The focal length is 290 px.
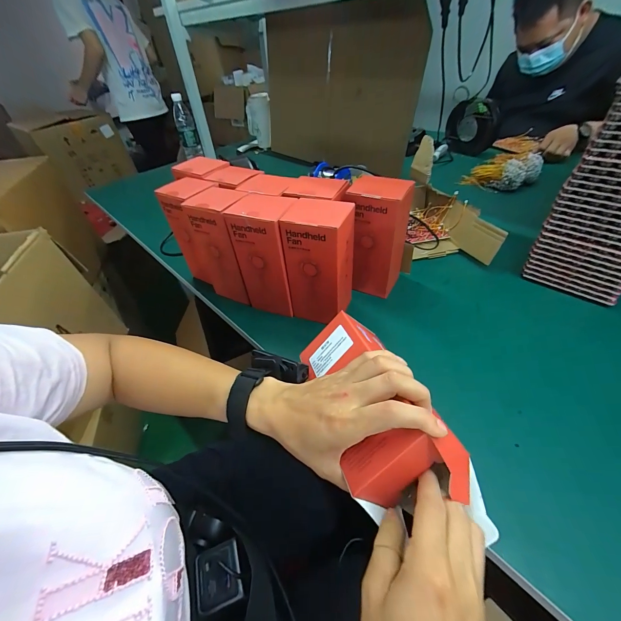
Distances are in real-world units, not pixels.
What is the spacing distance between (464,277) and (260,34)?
3.448ft

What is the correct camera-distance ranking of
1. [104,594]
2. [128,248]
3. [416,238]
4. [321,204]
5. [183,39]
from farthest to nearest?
[128,248]
[183,39]
[416,238]
[321,204]
[104,594]

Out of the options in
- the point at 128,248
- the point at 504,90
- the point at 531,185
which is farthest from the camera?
the point at 128,248

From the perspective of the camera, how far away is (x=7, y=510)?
0.486 feet

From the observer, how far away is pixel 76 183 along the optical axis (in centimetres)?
168.5

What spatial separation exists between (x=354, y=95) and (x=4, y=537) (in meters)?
1.101

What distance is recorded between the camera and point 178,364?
0.323 meters

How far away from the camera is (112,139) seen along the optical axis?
165.7cm

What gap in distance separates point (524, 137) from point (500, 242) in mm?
765

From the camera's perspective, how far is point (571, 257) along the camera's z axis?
46.5cm

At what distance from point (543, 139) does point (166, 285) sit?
62.27 inches

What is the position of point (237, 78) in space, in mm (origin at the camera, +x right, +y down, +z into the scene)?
(-450, -1418, 1748)

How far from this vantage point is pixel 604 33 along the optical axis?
33.94 inches

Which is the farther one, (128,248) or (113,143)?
(113,143)

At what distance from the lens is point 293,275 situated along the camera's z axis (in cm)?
44.1

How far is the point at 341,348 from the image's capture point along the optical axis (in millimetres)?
325

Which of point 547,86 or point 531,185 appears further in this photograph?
point 547,86

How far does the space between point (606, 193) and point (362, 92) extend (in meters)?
0.710

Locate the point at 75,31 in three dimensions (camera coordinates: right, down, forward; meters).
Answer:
(-0.967, -1.150, 1.175)

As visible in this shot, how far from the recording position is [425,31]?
67.2 cm

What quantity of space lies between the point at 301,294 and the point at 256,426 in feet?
0.782

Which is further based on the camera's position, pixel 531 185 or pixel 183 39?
pixel 183 39

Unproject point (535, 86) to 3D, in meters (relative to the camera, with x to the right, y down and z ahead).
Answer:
(0.769, -0.766, 0.975)
